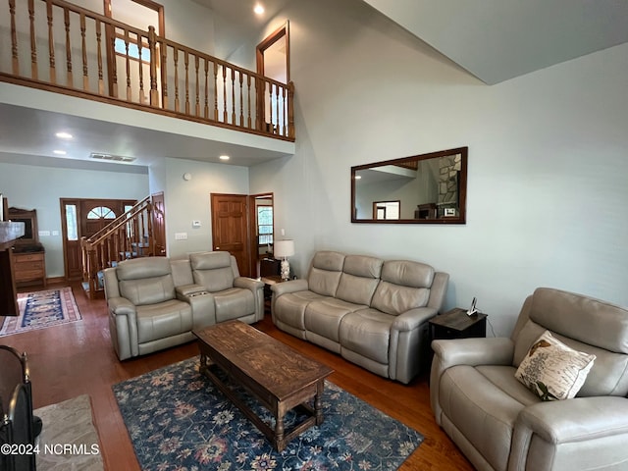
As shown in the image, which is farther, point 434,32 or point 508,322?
point 508,322

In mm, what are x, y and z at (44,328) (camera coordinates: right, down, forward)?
(-3783, 1302, 4031)

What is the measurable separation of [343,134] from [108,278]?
363 cm

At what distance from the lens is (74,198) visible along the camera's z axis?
6.83m

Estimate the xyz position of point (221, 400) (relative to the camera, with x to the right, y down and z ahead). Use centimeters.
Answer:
(-78, 140, 243)

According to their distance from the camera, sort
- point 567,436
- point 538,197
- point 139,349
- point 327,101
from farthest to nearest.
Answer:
point 327,101 > point 139,349 > point 538,197 > point 567,436

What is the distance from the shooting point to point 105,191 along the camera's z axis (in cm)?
726

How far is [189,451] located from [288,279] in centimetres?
294

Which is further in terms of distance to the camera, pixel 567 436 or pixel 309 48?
pixel 309 48

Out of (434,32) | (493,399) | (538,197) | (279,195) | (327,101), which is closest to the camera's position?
(493,399)

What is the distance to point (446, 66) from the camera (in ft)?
10.0

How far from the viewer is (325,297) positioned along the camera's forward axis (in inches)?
150

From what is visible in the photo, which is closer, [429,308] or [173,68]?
[429,308]

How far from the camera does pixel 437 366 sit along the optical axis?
6.83 ft

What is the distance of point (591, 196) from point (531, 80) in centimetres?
112

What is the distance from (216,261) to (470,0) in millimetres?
4016

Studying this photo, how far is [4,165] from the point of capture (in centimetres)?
607

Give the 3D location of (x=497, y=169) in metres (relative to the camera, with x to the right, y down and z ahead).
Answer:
(1.79, -0.64, 2.79)

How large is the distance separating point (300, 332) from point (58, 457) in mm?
2275

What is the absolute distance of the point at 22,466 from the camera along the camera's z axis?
1142 millimetres

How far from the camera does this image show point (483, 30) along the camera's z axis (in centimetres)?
206

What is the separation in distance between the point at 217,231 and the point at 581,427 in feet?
17.8

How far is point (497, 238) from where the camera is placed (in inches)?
111
